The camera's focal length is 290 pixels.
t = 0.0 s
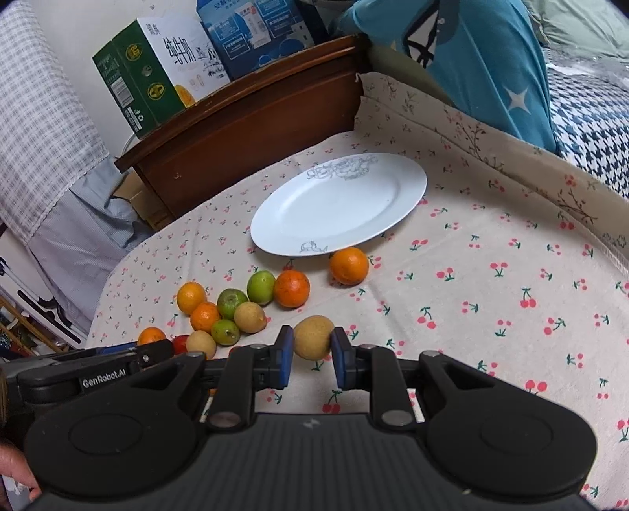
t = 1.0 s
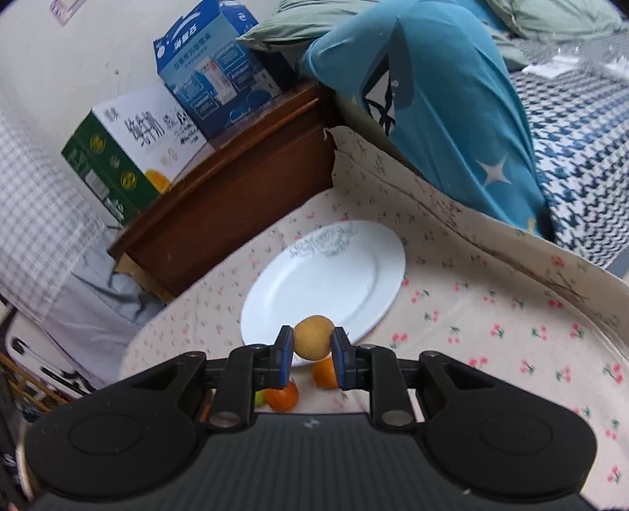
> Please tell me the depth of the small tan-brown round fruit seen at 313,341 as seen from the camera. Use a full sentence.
Measured from the camera, the small tan-brown round fruit seen at 313,341 is 14.4cm away.
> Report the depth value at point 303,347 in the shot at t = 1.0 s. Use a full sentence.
Relative to the camera, point 303,347 in the shot at t = 1.0 s sits at a depth of 14.5cm.
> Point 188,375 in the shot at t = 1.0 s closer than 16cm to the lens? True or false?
True
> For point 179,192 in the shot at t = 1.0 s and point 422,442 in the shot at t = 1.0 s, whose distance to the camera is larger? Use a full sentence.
Looking at point 179,192 in the shot at t = 1.0 s and point 422,442 in the shot at t = 1.0 s, the one further back is point 179,192 in the shot at t = 1.0 s.
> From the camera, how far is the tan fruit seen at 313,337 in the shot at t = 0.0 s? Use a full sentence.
Relative to the camera, the tan fruit seen at 313,337 in the shot at t = 0.0 s sits at a depth of 14.6cm.
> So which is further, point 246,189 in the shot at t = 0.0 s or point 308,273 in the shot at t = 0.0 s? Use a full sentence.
Of the pair point 246,189 in the shot at t = 0.0 s and point 308,273 in the shot at t = 0.0 s, the one farther out is point 246,189 in the shot at t = 0.0 s.
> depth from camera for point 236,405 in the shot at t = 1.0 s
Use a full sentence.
In camera coordinates, point 236,405 in the shot at t = 1.0 s has a depth of 6.2cm.
